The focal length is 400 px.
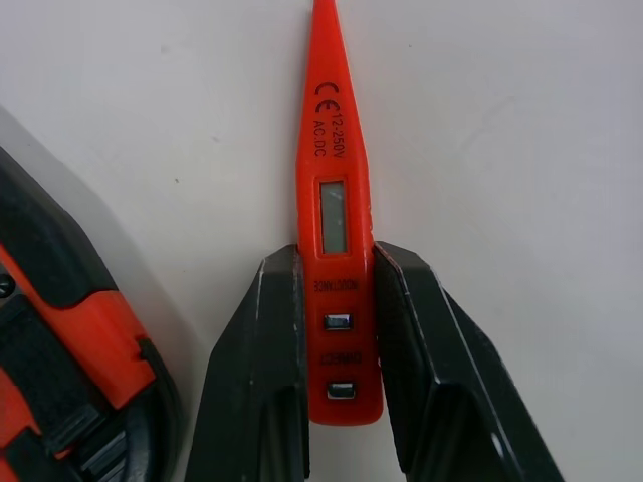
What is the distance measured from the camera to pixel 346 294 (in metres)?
0.087

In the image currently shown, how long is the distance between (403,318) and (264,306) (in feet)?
0.079

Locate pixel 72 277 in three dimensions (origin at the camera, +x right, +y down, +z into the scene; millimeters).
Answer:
(-56, 8, 88)

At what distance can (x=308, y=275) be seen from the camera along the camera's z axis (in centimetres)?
8.9

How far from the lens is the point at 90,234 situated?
0.337 feet

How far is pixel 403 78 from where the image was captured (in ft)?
0.338

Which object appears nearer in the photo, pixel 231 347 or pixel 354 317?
pixel 231 347

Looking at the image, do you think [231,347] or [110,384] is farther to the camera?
[110,384]

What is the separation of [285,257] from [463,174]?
0.053 meters

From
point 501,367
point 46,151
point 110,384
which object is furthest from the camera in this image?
point 46,151

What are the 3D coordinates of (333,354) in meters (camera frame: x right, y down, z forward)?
(0.002, 0.025, 0.087)

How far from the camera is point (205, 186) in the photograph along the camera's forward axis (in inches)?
4.08

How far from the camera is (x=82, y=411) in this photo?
83 millimetres

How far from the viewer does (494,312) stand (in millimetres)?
100

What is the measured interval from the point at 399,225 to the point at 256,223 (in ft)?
0.118

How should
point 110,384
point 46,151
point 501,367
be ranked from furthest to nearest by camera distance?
point 46,151, point 110,384, point 501,367

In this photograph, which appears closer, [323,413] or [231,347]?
[231,347]

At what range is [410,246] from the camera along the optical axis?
0.099 meters

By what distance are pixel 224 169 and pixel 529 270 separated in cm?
8.4

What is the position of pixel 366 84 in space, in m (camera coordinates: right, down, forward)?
(0.011, -0.040, 0.102)

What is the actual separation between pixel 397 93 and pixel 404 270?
0.171ft

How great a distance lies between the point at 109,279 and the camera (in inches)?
3.74

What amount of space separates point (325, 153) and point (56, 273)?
0.219ft
